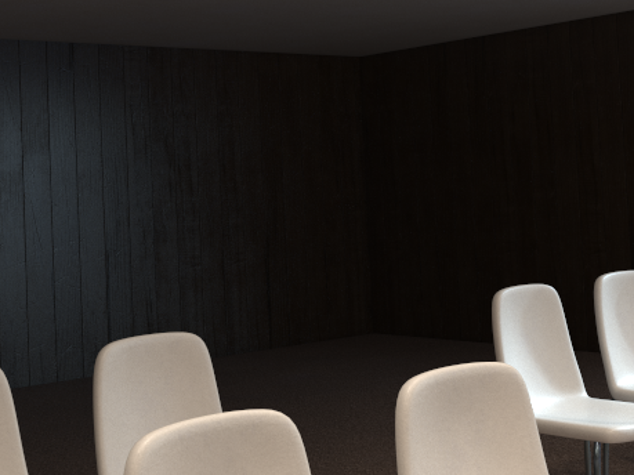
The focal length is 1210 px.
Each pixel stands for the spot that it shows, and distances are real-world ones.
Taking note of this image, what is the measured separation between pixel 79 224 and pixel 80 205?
14cm

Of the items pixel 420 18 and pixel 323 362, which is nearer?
pixel 420 18

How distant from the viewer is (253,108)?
9.98 m

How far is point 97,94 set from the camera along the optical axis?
905cm

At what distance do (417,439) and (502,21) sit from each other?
22.1 ft

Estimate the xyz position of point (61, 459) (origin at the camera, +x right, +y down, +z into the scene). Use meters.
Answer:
(-1.28, 1.10, 6.22)

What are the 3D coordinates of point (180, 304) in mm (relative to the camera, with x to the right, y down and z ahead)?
(-1062, 510, 9545)

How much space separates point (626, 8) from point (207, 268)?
3.80m

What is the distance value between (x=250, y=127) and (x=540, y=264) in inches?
103

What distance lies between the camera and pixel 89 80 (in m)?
9.01

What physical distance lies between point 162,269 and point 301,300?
1412 millimetres

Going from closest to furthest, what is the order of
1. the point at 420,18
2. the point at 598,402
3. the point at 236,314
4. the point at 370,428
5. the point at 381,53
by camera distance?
the point at 598,402
the point at 370,428
the point at 420,18
the point at 236,314
the point at 381,53

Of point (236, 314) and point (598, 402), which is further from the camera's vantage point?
point (236, 314)

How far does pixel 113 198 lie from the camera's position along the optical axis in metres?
9.15

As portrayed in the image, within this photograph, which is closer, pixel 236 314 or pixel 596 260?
pixel 596 260

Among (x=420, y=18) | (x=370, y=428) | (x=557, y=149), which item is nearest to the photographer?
(x=370, y=428)

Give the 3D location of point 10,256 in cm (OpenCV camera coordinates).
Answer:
(-216, 12, 862)

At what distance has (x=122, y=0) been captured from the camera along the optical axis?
7118mm

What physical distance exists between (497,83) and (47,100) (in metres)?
3.48

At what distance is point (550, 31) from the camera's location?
9062 millimetres

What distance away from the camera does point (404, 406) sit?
2.43 m

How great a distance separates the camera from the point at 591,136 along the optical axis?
348 inches

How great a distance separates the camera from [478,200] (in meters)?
9.75
